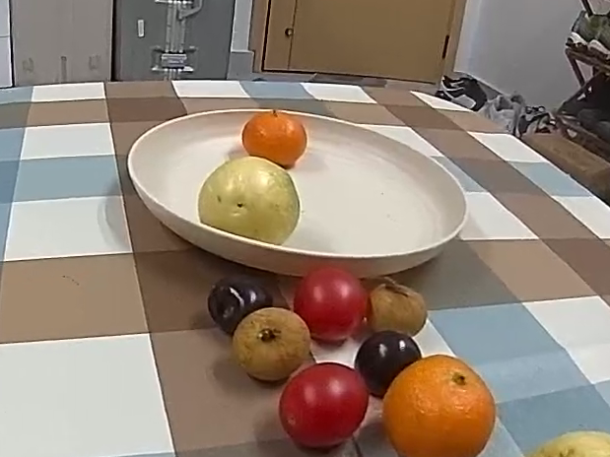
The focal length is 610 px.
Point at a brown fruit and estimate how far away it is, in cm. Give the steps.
Pixel: (272, 346)
Opposite edges: (242, 368), (301, 318)
Size in the image = sqrt((301 - 242)**2 + (368 - 318)**2) = 77 px
True size ~ 3.5 cm
Depth = focal length * true size / size in the image = 610 * 3.5 / 77 = 27.7 cm
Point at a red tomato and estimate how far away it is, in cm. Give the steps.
Pixel: (321, 399)
Opposite edges: (280, 406), (368, 406)
Size in the image = 368 - 280 = 88 px
True size ~ 3.7 cm
Depth = focal length * true size / size in the image = 610 * 3.7 / 88 = 25.6 cm
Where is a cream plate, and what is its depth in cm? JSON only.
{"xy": [381, 208], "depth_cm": 43.9}
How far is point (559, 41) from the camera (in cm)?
210.8
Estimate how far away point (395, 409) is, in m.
0.244
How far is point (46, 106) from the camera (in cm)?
57.6
